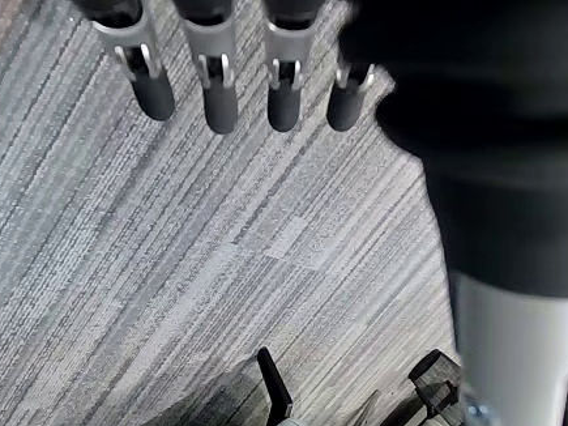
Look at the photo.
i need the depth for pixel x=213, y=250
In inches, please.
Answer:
Estimated at 19.1 in.
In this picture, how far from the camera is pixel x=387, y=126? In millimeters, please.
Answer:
It's roughly 68 mm from the lens.
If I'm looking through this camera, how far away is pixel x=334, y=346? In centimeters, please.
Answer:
91.3 cm from the camera.
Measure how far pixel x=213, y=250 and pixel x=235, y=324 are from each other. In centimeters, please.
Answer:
About 17.9 cm apart.
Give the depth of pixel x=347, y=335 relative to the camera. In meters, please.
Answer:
Depth: 0.916 m.
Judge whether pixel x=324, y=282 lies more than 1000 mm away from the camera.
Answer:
no
